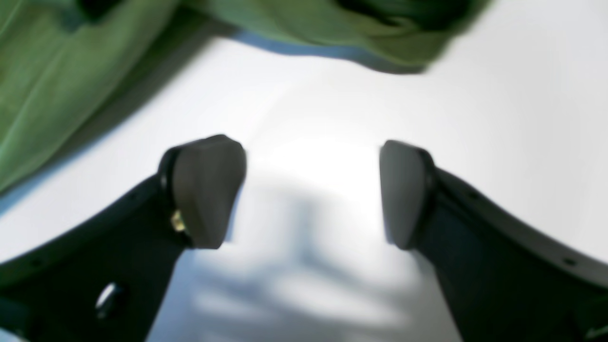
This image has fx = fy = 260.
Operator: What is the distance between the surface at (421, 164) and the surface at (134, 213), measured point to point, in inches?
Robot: Estimated: 3.0 in.
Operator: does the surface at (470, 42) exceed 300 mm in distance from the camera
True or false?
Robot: False.
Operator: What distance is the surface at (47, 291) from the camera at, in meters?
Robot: Somewhere near 0.045 m.
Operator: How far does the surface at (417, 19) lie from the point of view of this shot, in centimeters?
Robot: Roughly 12.6 cm from the viewpoint.
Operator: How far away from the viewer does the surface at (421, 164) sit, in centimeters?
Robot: It's 7.5 cm away.
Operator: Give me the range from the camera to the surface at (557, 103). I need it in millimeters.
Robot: I'd estimate 134 mm.
